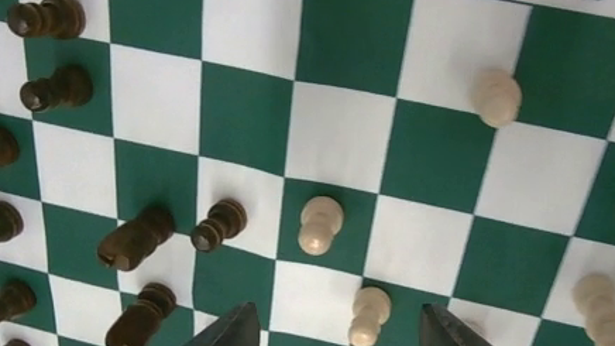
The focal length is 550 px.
- Would the hand remain short of the board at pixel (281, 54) following a 20 cm forward move along its axis? (Y/N)
= N
- Would a 4 cm advance of the TCP along its approach vector fall short of the dark brown pawn at pixel (14, 298)? (Y/N)
= Y
- How big is the sideways gap from the hand to the dark brown pawn at pixel (14, 298), and which way in cm?
= left by 15.5
- Left/right offset of the board with respect to the end effector in cm?
= left by 1.9
